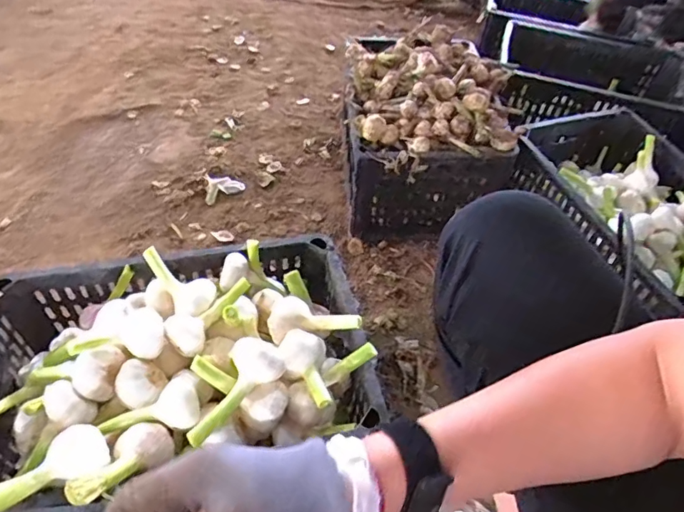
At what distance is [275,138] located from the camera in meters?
1.285

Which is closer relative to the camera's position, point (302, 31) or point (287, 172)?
point (287, 172)

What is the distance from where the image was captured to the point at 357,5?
2095 millimetres

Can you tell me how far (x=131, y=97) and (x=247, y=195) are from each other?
20.50 inches

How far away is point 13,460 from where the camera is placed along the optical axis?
579 mm

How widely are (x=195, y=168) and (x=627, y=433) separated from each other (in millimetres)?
1035

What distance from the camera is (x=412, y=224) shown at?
104.7 cm

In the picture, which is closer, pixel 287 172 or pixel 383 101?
pixel 383 101

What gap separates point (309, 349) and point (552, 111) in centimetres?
102.6

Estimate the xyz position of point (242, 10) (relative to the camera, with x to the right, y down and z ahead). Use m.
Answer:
(-0.371, -0.917, 1.843)

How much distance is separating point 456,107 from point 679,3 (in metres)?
0.896

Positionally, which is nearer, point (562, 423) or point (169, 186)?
point (562, 423)

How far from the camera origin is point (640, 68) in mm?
1614

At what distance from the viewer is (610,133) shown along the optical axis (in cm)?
108.4

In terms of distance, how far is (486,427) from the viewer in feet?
0.939

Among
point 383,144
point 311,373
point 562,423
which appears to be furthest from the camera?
point 383,144

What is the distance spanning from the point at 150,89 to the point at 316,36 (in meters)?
0.672

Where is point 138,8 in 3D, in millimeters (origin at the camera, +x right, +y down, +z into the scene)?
(-705, -858, 1709)

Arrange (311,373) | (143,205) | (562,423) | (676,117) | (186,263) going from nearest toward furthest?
(562,423) → (311,373) → (186,263) → (143,205) → (676,117)

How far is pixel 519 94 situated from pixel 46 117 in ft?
3.818

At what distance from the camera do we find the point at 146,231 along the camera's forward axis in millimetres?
1006

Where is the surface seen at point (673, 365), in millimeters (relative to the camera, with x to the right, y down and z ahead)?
(201, 67, 300)

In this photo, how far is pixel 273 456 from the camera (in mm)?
269
